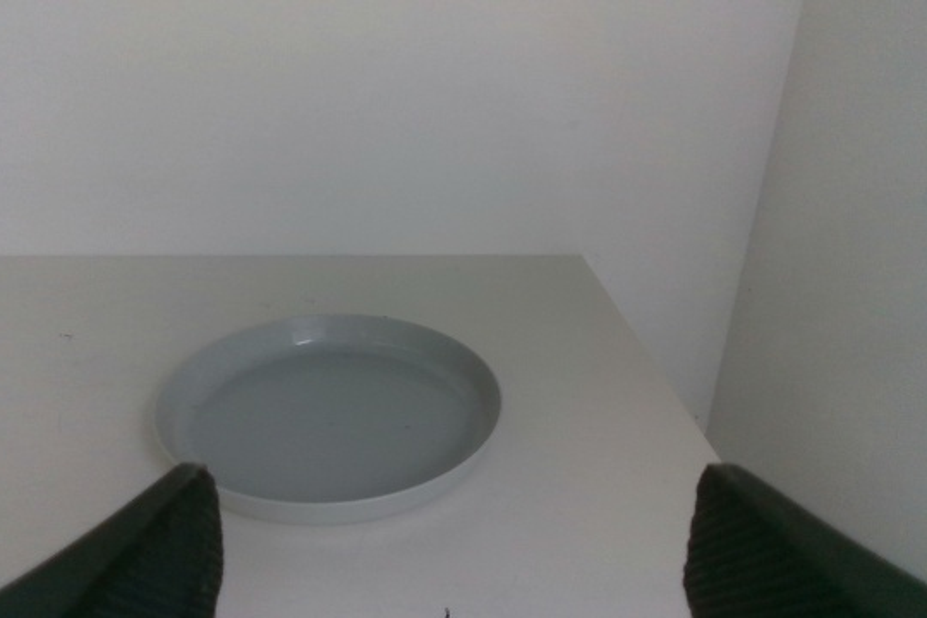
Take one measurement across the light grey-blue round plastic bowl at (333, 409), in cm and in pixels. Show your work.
Actual size ≈ 18.2 cm
Edge pixels: (155, 418), (496, 418)
Size in pixels = 496 − 155 = 341 px
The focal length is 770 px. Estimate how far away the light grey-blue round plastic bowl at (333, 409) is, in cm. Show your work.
Depth = focal length × actual size ÷ size in pixels = 770 × 18.2 ÷ 341 = 41.1 cm
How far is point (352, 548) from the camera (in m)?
0.344
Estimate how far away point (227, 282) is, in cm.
59.8
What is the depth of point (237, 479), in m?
0.384
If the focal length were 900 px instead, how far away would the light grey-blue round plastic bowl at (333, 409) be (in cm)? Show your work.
Depth = focal length × actual size ÷ size in pixels = 900 × 18.2 ÷ 341 = 48.0 cm
